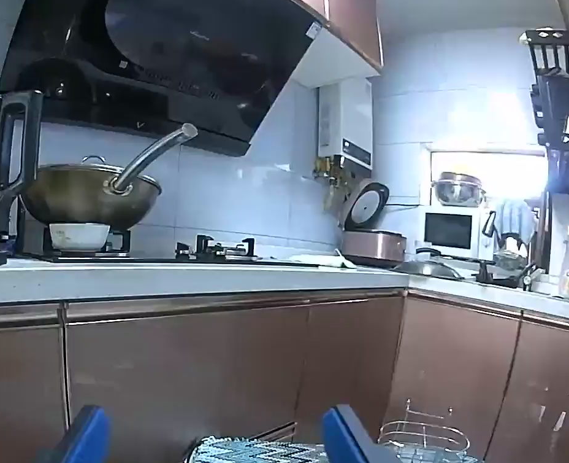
Query: What's the range from the camera to point column 447, row 163, in feet?
Result: 6.2 feet
Query: Would you say point column 470, row 120 lies more than 14 feet from where the camera is? (yes/no)
Result: no
Query: Work out how far point column 220, row 449 is from the camera's viewpoint. I need it in feet.
Result: 2.0 feet
